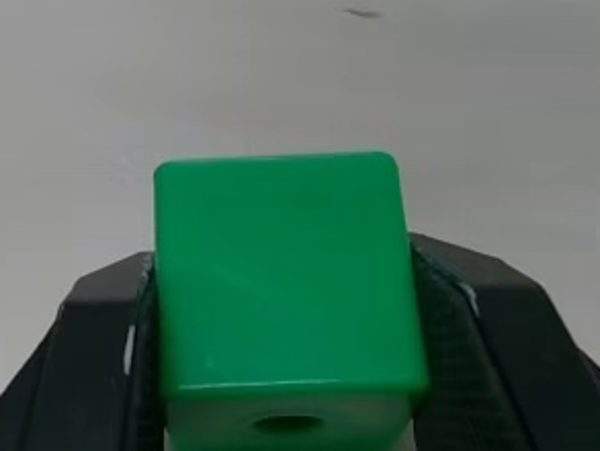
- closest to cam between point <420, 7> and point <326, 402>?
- point <326, 402>
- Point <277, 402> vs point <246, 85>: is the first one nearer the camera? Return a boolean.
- true
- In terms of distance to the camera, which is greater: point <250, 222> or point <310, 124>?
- point <310, 124>
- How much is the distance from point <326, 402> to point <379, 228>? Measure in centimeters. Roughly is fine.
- 2 cm
